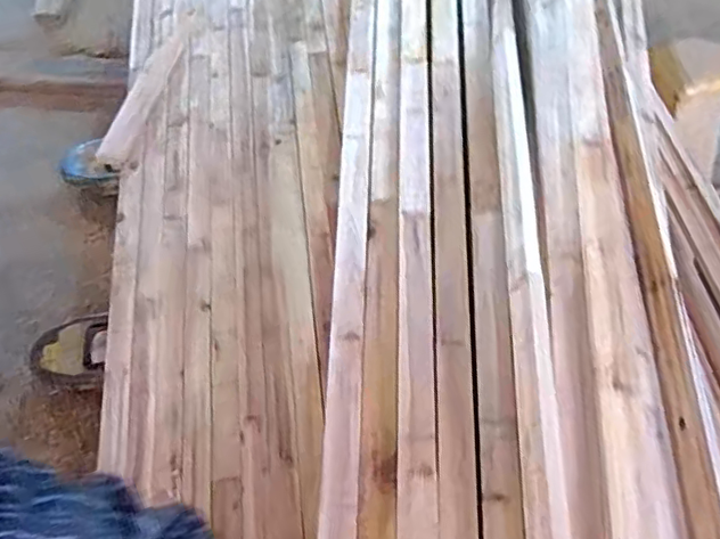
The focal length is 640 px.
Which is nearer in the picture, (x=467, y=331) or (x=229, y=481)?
(x=467, y=331)

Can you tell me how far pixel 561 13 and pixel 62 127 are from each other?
132.1cm

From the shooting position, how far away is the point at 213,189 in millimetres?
1155

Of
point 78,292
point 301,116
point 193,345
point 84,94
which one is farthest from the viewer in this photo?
point 84,94

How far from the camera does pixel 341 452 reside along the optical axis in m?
0.701

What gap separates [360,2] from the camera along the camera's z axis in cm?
111.9

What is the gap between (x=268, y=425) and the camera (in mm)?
928

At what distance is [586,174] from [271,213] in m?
0.535

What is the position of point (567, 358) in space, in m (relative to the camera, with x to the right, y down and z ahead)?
(0.212, 0.092, 0.662)

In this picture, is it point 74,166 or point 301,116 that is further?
point 74,166

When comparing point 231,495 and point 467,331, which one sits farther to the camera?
point 231,495

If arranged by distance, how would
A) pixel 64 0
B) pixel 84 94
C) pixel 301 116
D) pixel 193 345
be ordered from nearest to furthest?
pixel 193 345 < pixel 301 116 < pixel 84 94 < pixel 64 0

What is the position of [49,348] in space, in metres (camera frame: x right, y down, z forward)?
(-0.648, 0.164, 1.306)

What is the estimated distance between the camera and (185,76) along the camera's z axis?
1.314m

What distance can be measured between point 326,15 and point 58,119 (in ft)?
2.719

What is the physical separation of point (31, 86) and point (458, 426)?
1.621 m

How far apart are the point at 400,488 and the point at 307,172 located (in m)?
0.642

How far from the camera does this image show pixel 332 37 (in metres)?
1.359

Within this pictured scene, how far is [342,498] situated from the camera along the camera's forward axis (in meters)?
0.671

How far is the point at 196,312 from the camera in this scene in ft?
3.317

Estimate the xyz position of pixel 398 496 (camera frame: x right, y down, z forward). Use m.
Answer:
(0.040, 0.238, 0.663)

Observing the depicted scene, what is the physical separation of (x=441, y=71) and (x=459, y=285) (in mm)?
408

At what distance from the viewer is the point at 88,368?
130.0 cm
